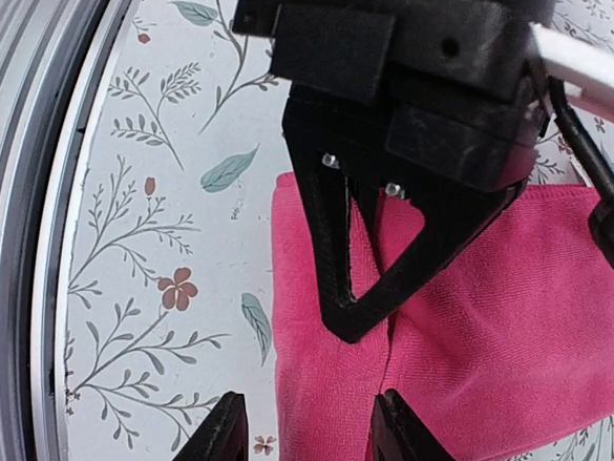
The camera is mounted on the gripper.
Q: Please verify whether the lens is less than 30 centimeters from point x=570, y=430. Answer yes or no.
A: Yes.
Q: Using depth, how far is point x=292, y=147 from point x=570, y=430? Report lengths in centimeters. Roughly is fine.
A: Approximately 20 centimeters.
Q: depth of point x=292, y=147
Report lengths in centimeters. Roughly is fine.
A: Approximately 10 centimeters.
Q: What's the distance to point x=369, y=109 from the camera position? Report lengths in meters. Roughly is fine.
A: Approximately 0.08 meters.
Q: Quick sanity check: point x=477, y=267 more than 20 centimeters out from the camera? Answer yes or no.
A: No.
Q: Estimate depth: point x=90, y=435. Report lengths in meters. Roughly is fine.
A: Approximately 0.13 meters.
